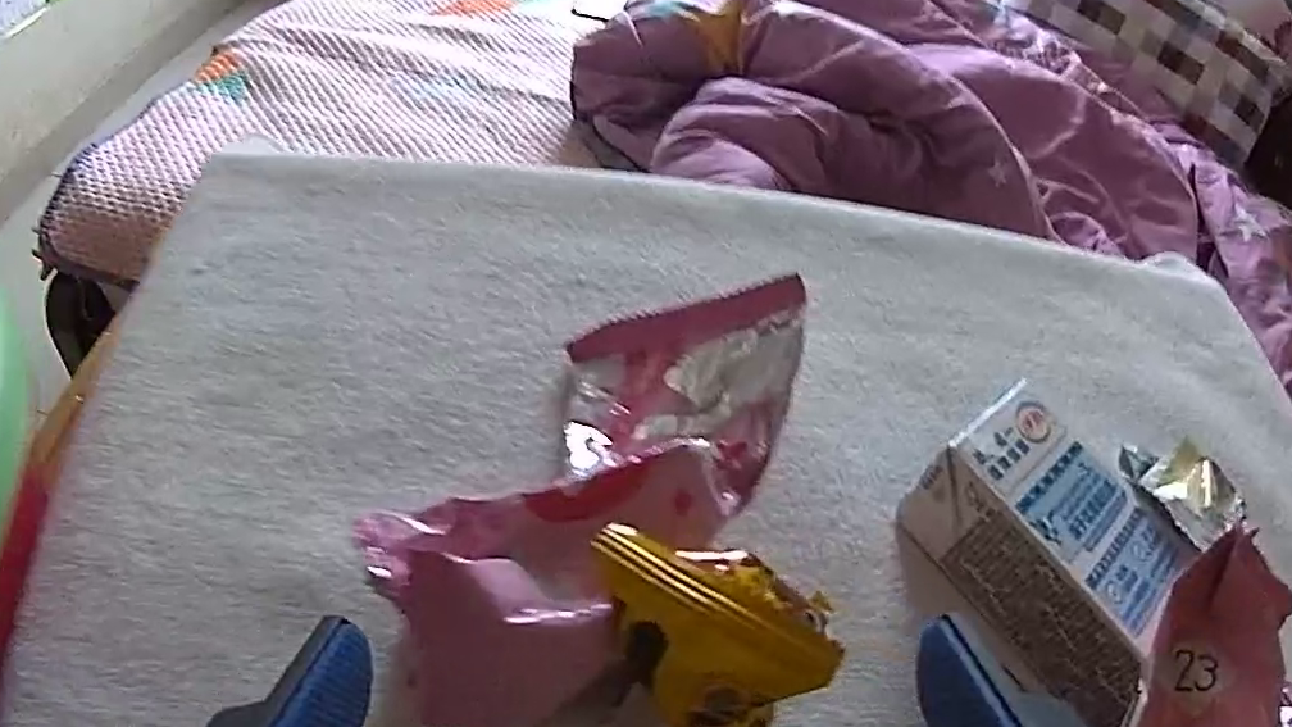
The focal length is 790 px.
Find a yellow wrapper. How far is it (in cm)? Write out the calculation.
Position in the image: (718, 636)
Edges: (595, 540), (784, 700)
Apparent size = √((784 - 595)² + (700 - 540)²) = 248 px
Actual size ≈ 5.1 cm
Depth = focal length × actual size / apparent size = 790 × 5.1 / 248 = 16.2 cm
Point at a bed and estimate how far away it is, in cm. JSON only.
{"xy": [449, 33], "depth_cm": 101.8}
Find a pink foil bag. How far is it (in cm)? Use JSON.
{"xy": [577, 534], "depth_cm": 16.9}
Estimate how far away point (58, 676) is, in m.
0.150
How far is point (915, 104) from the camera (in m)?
0.707
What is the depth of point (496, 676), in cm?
15.2
